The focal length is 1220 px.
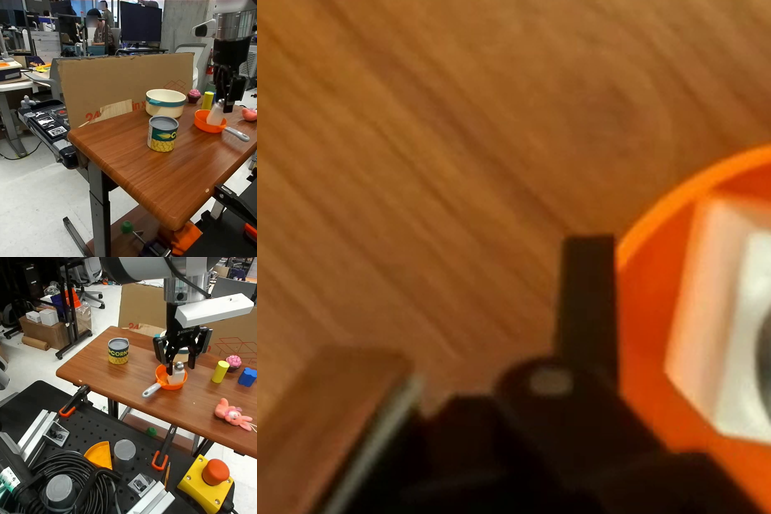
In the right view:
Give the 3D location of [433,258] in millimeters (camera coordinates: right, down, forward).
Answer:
(-15, 0, 243)

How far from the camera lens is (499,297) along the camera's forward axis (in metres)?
0.242

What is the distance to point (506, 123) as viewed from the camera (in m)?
0.234

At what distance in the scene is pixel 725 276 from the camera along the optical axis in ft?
0.580

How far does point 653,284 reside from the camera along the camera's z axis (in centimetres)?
20.8

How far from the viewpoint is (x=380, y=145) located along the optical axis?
0.240m

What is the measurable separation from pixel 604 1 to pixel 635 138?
0.088ft

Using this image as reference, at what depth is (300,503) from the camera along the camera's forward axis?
0.106m

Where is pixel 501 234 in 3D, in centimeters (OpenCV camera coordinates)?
(-0.2, -0.5, 23.9)

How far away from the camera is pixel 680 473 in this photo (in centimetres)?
10.1

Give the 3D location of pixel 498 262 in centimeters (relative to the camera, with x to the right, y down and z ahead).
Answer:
(-0.3, 0.1, 24.1)

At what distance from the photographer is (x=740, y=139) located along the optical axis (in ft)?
0.744

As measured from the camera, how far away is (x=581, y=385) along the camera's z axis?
122 millimetres
